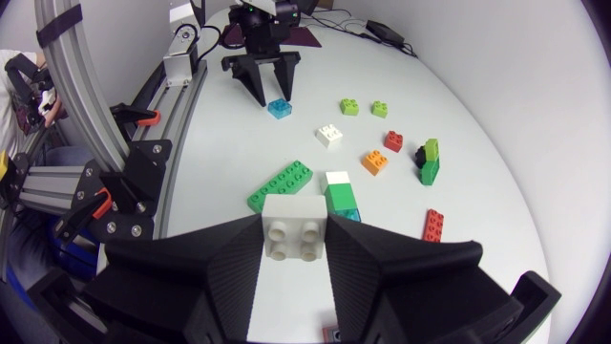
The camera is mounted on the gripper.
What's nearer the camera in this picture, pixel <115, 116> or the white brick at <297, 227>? the white brick at <297, 227>
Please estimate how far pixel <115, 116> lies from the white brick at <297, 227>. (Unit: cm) 35.7 centimeters
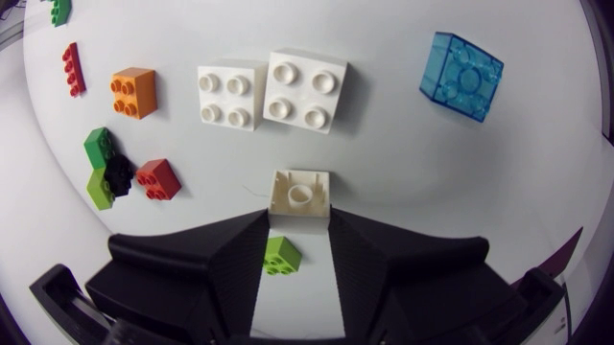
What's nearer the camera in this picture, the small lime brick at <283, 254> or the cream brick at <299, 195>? the cream brick
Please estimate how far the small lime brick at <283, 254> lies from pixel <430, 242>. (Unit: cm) 14.3 centimeters
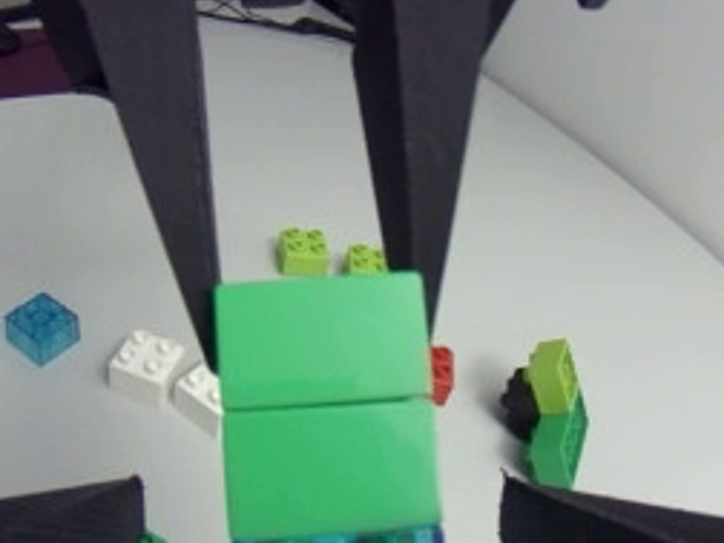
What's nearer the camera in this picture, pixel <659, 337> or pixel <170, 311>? pixel <170, 311>
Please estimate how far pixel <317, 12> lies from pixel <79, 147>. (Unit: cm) 69.8 centimeters
